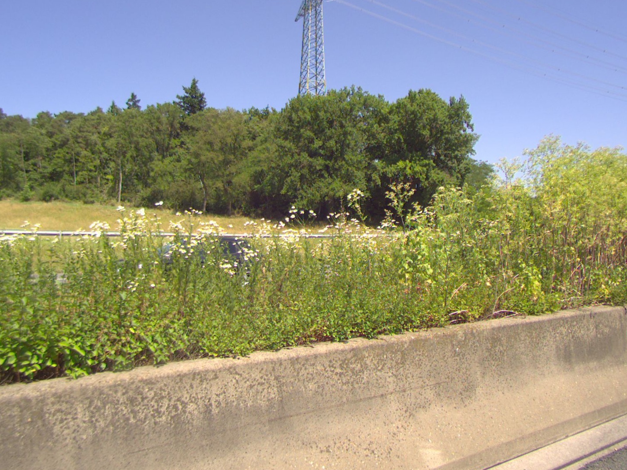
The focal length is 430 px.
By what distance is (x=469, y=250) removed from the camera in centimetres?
436

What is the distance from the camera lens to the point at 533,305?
12.8ft

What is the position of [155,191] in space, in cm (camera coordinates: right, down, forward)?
(-2880, -754, 7674)

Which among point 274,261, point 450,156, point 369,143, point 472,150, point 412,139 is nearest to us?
point 274,261

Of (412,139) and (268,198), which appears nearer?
(412,139)

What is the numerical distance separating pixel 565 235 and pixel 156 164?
74083 mm

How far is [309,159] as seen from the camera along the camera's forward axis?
175 ft

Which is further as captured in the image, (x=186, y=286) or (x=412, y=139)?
(x=412, y=139)

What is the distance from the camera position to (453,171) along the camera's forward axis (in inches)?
2443

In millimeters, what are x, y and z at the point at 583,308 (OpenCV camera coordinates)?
(2486, 649, 4268)

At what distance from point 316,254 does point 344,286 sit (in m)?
0.93

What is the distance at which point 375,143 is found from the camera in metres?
66.5

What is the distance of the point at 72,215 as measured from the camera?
203 ft

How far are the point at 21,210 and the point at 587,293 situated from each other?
7833 centimetres

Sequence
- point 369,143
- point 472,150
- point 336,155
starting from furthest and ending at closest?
point 472,150 > point 369,143 > point 336,155

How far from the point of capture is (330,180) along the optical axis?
52.5 m

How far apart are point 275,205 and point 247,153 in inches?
619

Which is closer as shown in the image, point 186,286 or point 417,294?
point 186,286

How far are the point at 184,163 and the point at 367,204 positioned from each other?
28826 millimetres

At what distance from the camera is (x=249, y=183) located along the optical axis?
70.8m

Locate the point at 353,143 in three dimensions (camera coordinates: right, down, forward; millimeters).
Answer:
(4925, -11160, 55409)

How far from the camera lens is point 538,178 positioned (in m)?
4.36

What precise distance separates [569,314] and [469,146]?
78.5m
